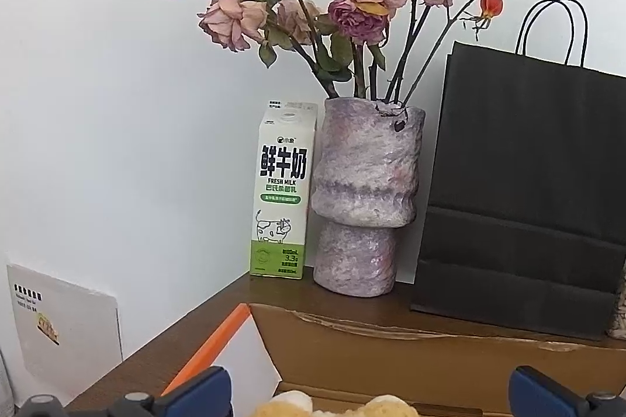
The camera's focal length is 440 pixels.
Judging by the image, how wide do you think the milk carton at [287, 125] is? 7.1 cm
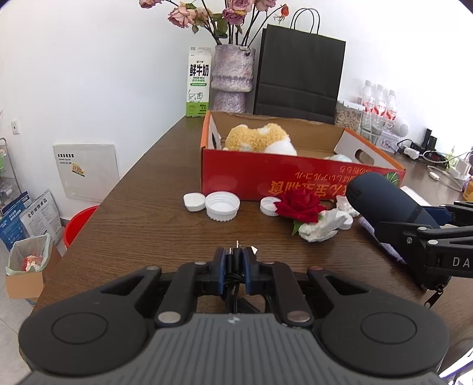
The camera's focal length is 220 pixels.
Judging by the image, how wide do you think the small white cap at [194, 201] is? 2.6 cm
